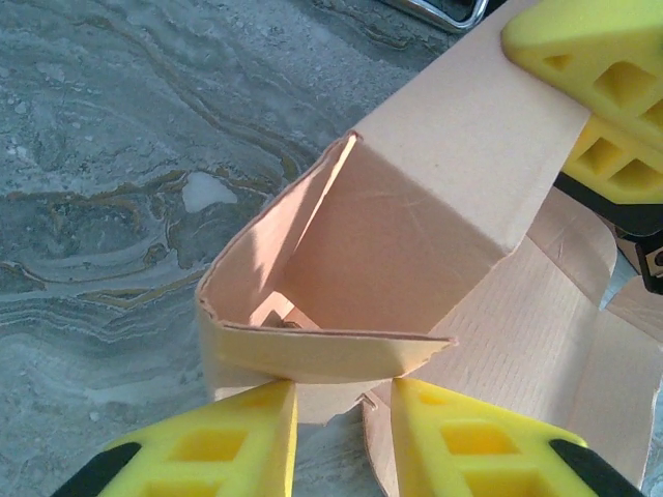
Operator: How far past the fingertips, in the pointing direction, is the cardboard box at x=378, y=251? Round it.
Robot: Still 0.01 metres.
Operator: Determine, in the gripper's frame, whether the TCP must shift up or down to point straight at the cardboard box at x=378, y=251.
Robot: It's up.
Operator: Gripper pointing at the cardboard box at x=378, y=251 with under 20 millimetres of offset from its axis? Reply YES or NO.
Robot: NO
